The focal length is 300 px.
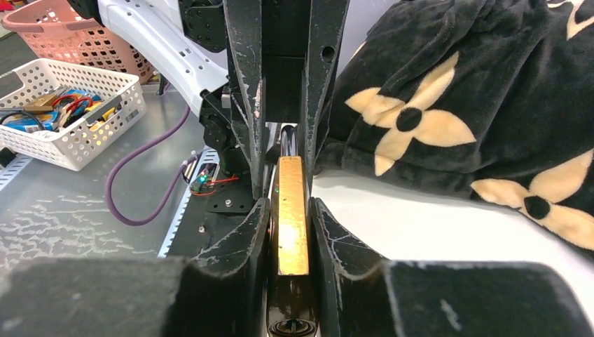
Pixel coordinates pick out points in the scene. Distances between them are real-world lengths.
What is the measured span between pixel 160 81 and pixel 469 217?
694 mm

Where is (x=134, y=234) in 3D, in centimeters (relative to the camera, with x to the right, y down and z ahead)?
(-23.1, 9.3, 43.2)

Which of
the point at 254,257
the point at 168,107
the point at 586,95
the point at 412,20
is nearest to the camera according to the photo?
the point at 254,257

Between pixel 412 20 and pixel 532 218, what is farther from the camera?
pixel 412 20

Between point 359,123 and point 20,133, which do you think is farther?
point 20,133

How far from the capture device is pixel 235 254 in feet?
0.262

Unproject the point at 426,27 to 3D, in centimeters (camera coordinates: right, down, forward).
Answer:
(18.0, -19.5, 41.1)

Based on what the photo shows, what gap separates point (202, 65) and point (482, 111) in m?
0.353

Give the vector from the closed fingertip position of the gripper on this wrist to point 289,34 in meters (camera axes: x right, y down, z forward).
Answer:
(-0.002, -0.099, 0.035)

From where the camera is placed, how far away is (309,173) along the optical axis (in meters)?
0.161

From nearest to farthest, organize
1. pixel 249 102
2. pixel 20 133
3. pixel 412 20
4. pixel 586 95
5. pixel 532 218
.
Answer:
pixel 249 102 → pixel 586 95 → pixel 532 218 → pixel 412 20 → pixel 20 133

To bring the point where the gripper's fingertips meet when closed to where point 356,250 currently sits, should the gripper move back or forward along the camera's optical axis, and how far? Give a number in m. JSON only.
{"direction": "back", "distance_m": 0.066}

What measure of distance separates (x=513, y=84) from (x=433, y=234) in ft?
0.658

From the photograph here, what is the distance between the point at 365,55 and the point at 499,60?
171 mm

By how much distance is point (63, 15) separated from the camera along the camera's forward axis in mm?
769

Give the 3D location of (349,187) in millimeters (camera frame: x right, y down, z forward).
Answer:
(82, 28, 464)

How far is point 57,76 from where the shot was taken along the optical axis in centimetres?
68.7

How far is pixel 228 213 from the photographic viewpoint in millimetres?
438

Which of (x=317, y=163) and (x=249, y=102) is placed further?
(x=317, y=163)

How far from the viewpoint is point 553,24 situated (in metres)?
0.332

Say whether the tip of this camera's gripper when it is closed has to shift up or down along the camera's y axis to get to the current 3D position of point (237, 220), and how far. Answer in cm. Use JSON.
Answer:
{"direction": "down", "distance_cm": 5.5}

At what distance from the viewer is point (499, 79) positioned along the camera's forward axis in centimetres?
33.9

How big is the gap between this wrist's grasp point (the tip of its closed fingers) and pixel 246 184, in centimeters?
33.1

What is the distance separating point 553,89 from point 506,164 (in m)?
0.096

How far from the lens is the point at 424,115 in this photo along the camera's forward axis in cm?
38.1

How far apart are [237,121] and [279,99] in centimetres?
3.3

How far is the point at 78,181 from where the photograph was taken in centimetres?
51.9
